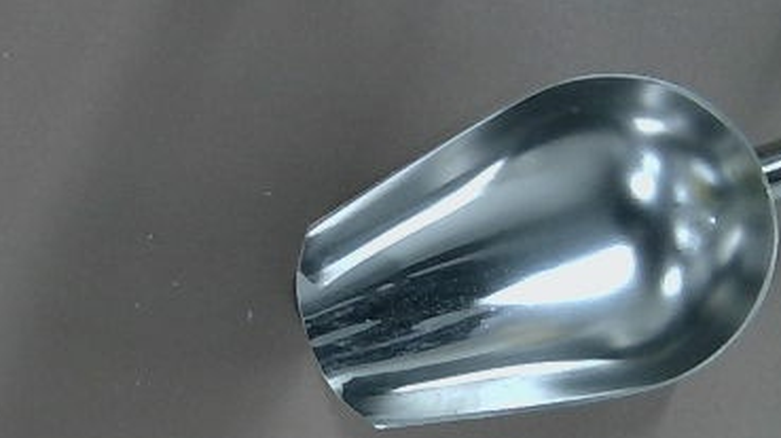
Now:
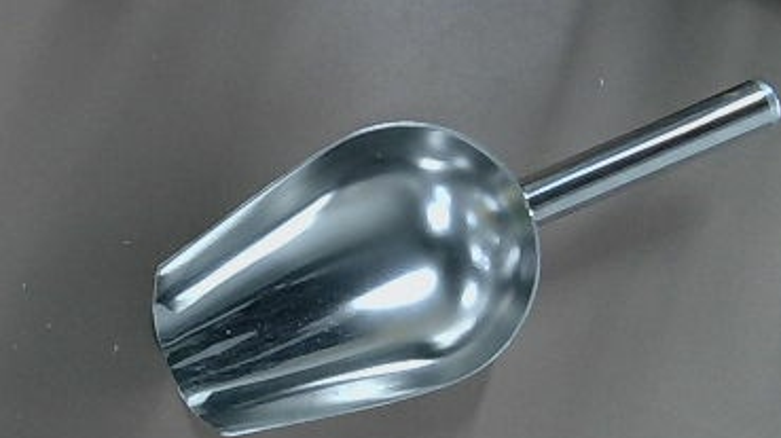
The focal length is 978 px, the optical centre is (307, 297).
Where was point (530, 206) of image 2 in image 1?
[768, 181]
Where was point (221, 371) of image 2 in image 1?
[368, 349]
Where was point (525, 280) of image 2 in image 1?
[751, 271]
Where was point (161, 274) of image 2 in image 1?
[309, 236]
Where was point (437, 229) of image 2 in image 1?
[639, 203]
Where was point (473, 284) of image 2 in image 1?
[676, 272]
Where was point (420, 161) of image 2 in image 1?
[628, 121]
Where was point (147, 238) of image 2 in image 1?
[291, 188]
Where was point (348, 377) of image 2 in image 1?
[518, 371]
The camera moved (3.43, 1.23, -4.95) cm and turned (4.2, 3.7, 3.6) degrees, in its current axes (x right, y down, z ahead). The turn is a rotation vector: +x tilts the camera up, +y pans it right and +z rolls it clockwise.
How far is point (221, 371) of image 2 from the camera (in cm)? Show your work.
Same point in image 1: (368, 349)
Lens distortion: small
Corrected for the turn = (368, 349) rotated by (-4.2, -3.7, -3.6) degrees = (310, 419)
Shift in x = 310 − 221 = 89 px
Pixels from centre = 310 − 307 = 3 px
Depth = (focal length × move right − pixels from centre × move ahead) / shift = (978 × 3.43 − 3 × (-4.95)) / 89 = (3354.54 − (-14.85)) / 89 = 3369.39 / 89 = 37.9 cm
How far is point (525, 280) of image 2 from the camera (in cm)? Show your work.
Same point in image 1: (751, 271)
Lens distortion: small
Corrected for the turn = (751, 271) rotated by (-4.2, -3.7, -3.6) degrees = (677, 317)
Shift in x = 677 − 525 = 152 px
Pixels from centre = 677 − 307 = 370 px
Depth = (focal length × move right − pixels from centre × move ahead) / shift = (978 × 3.43 − 370 × (-4.95)) / 152 = (3354.54 − (-1831.5)) / 152 = 5186.04 / 152 = 34.1 cm
